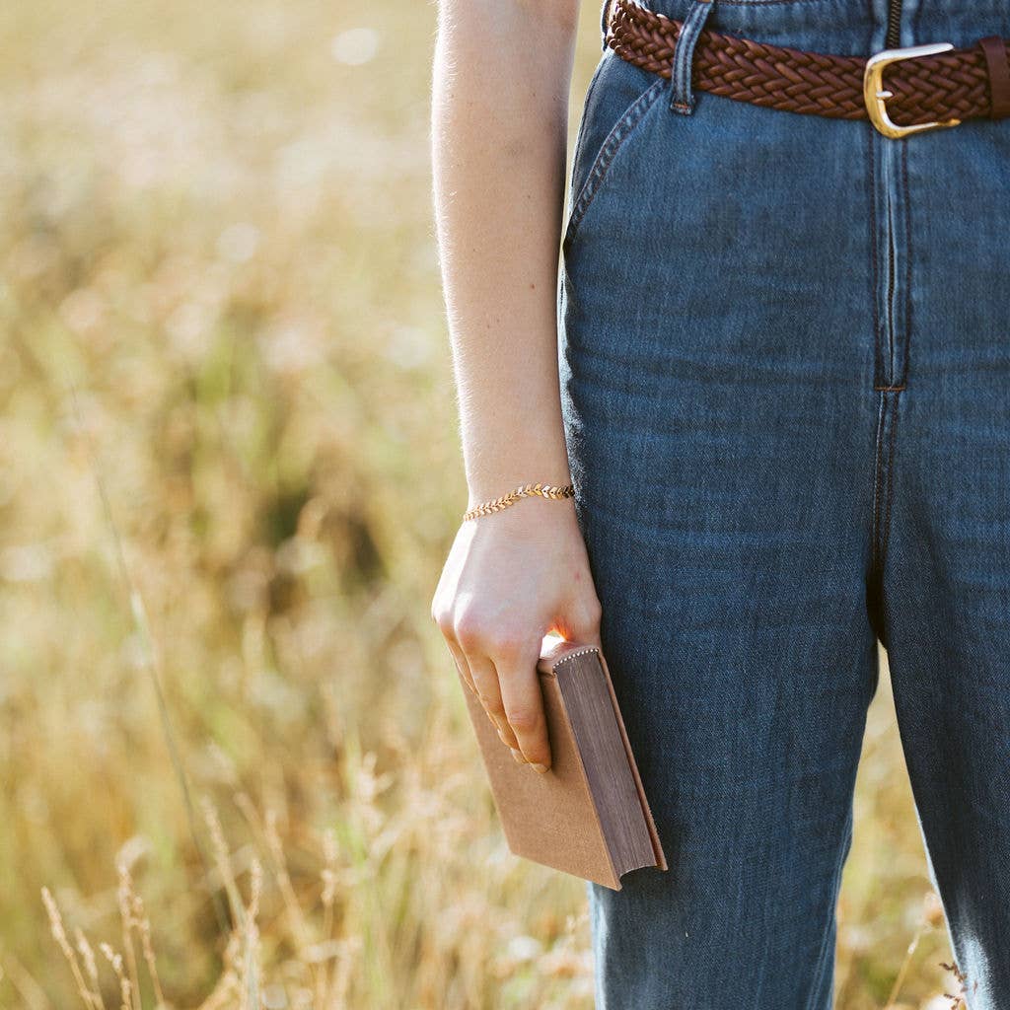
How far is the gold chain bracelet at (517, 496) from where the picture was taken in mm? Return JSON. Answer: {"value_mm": 987}
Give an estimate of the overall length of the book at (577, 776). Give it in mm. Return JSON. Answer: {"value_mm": 141}
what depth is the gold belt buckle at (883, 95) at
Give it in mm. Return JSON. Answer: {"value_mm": 901}
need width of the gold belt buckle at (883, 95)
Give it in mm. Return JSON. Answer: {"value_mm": 46}
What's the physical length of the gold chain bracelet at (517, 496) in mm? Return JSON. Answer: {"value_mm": 61}
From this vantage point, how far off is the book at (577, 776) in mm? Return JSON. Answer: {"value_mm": 991}
